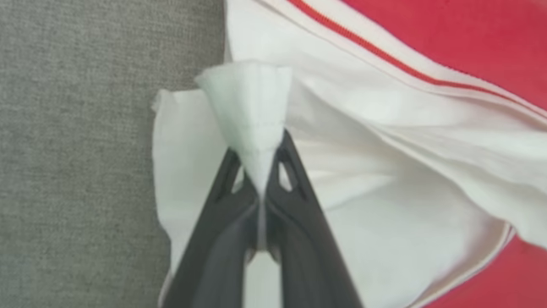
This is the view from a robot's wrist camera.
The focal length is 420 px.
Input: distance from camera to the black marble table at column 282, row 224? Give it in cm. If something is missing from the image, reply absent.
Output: absent
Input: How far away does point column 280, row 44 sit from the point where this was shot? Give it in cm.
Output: 14.5 centimeters.
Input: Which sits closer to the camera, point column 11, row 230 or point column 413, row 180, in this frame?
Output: Point column 11, row 230.
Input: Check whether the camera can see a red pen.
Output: Nope.
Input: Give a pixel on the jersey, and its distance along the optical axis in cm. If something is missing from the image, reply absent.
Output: column 467, row 16, 18.3 centimeters
